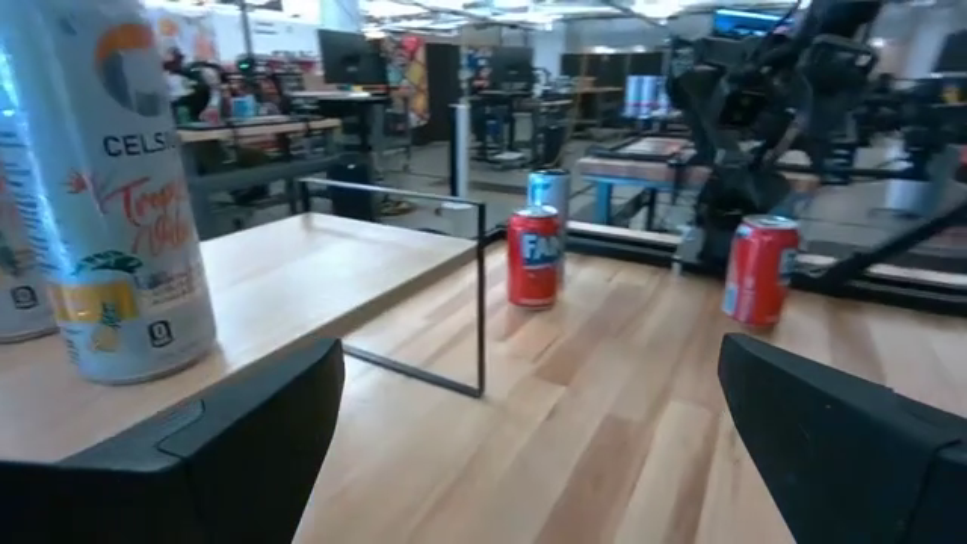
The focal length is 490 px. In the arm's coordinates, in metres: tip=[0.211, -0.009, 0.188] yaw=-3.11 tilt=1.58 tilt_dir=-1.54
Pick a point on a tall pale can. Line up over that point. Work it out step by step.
Tall pale can: at (129, 198)
Going straight down, the gripper lands: below the picture
Gap right in the picture ≈ -0.145 m
Gap up in the picture ≈ 0.084 m
Picture right, in the arm's axes = (cos(yaw), sin(yaw)) = (cos(-3.11), sin(-3.11)) = (-1.000, -0.032)
Picture up, in the arm's axes = (-sin(yaw), cos(yaw)) = (0.032, -1.000)
Move = gap right × picture right + gap up × picture up = -0.145 × (-1.000, -0.032) + 0.084 × (0.032, -1.000) = (0.148, -0.079) m
Target = tip + move = (0.211, -0.009) + (0.148, -0.079) = (0.359, -0.088) m
Distance to move = √(0.148² + (-0.079)²) = 0.168 m
Lined up to begin with (within 0.02 m)? 0.168 ≥ 0.02, so no
